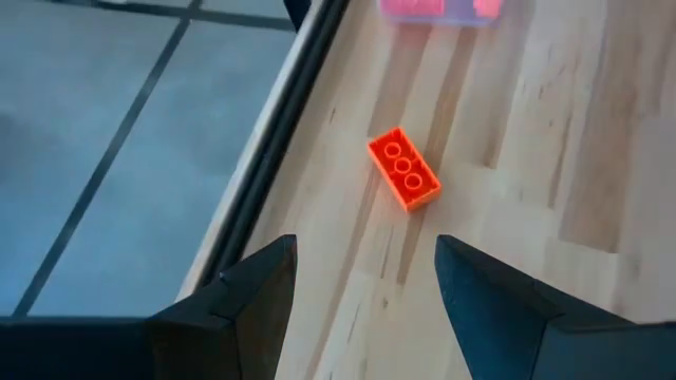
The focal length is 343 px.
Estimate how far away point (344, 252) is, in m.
0.29
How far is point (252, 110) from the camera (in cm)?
140.0
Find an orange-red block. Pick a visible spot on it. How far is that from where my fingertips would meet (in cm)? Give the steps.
Where the fingertips would meet: pixel (372, 253), depth ≈ 11.0 cm
Orange-red block: pixel (403, 170), depth ≈ 28.2 cm
Ahead = object depth − fingertip depth = 28.2 − 11.0 = 17.2 cm
Right of the fingertips ≈ 4.2 cm
Down from the fingertips ≈ -3.8 cm
Distance = √(ahead² + right² + down²) = √(17.2² + 4.2² + (-3.8)²) = 18.1 cm
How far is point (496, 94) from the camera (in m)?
0.30
